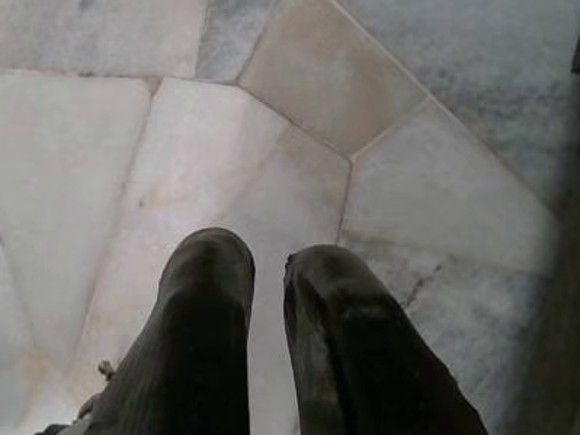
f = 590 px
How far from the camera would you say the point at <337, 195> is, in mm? 669 millimeters.
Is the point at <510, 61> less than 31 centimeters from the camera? No.
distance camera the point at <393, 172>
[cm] 67.8 centimeters.
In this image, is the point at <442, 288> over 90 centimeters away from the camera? No.
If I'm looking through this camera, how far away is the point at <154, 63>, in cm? 65.5 centimeters.
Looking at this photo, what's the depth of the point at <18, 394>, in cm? 61.1 centimeters.
